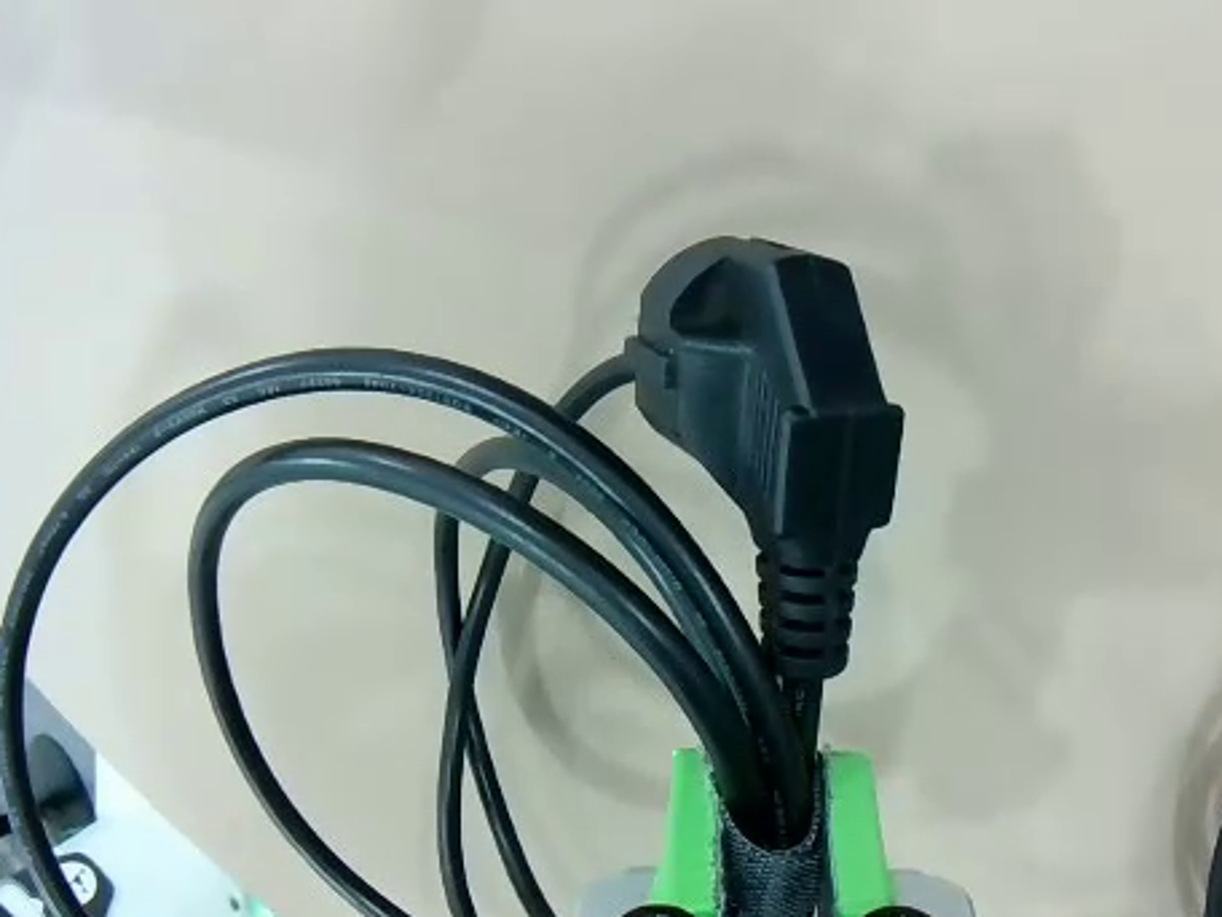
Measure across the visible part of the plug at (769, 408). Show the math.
Actual size ≈ 5.8 cm
Opposite edges: (708, 243), (851, 627)
Apparent size = √((851 − 708)² + (627 − 243)²) = 410 px
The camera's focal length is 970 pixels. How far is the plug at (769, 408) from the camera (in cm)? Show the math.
Depth = focal length × actual size ÷ apparent size = 970 × 5.8 ÷ 410 = 13.7 cm
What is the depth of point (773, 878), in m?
0.13
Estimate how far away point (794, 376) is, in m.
0.12
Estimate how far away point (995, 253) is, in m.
0.20
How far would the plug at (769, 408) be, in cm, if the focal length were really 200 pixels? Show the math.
Depth = focal length × actual size ÷ apparent size = 200 × 5.8 ÷ 410 = 2.8 cm
